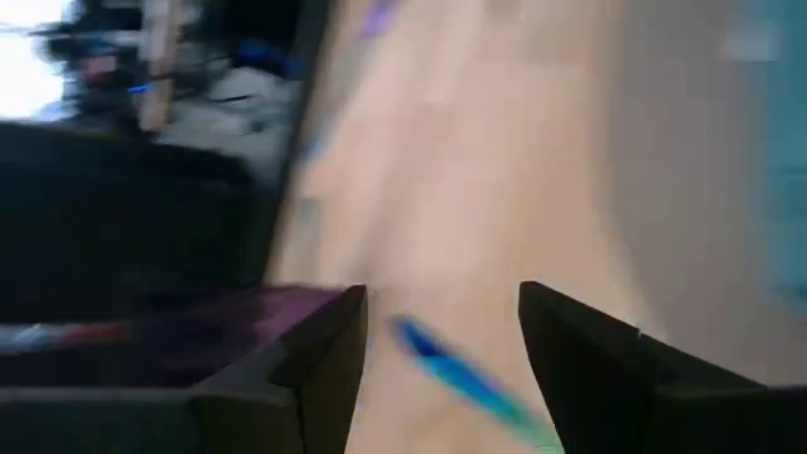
Question: sideways offset the blue utensil at pixel (460, 372) vs gripper
In inches, please. Positive means right.
Answer: +1

Question: What's the forward offset of the blue utensil at pixel (460, 372) from the fingertips along the tool axis, in inches?
Answer: 4

Question: tell me up or down in the wrist image to point at the blue utensil at pixel (460, 372)
Answer: down

